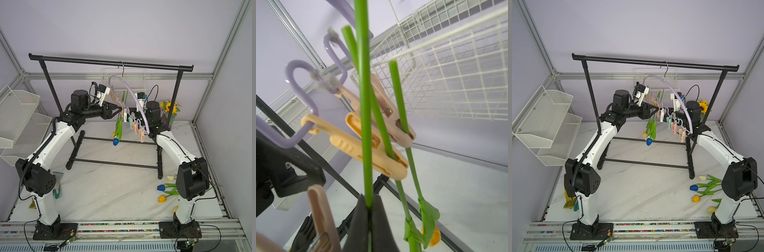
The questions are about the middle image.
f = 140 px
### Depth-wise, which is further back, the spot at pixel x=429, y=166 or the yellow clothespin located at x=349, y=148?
The spot at pixel x=429, y=166

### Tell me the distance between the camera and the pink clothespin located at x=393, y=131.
10.6 cm

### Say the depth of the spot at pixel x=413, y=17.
24.8 cm

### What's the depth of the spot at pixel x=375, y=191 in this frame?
51.6 cm

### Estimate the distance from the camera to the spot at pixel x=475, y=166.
43.1 cm

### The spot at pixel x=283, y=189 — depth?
12.3 cm

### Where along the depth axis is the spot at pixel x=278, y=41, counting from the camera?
52.2 cm

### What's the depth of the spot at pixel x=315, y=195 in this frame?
8.0 cm

